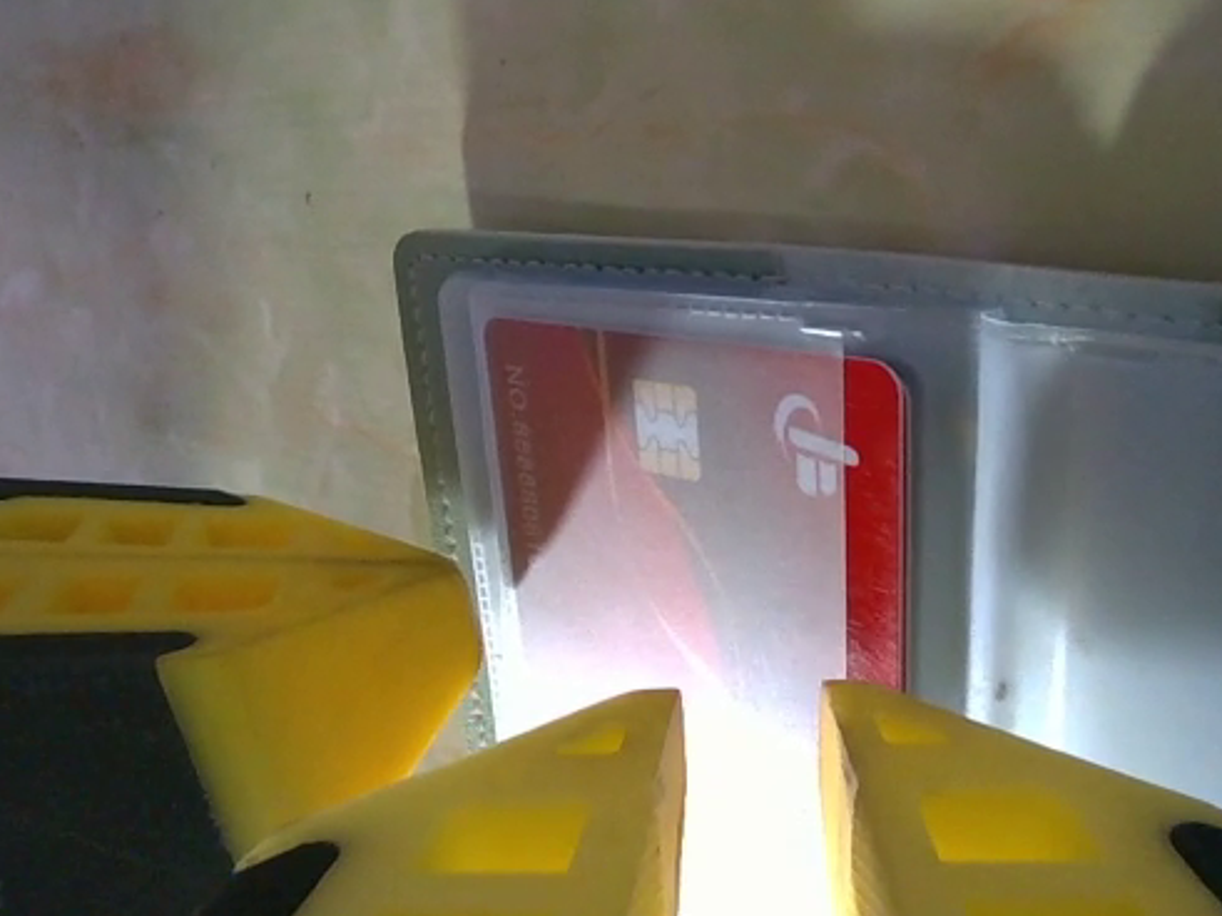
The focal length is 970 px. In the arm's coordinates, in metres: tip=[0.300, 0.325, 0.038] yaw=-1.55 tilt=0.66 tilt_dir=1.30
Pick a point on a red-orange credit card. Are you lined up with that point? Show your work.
Red-orange credit card: pixel (703, 489)
Where the gripper would land, going straight down: (848, 647)
Gap right in the image ≈ -0.019 m
Gap up in the image ≈ 0.015 m
Image right, in the arm's axes = (cos(yaw), sin(yaw)) = (cos(-1.55), sin(-1.55)) = (0.021, -1.000)
Image up, in the arm's axes = (-sin(yaw), cos(yaw)) = (1.000, 0.021)
Move = gap right × image right + gap up × image up = -0.019 × (0.021, -1.000) + 0.015 × (1.000, 0.021) = (0.015, 0.019) m
New position = tip + move = (0.300, 0.325) + (0.015, 0.019) = (0.315, 0.344) m
Distance to move = √(0.015² + 0.019²) = 0.024 m
Lined up (within 0.02 m)? 0.024 ≥ 0.02, so no
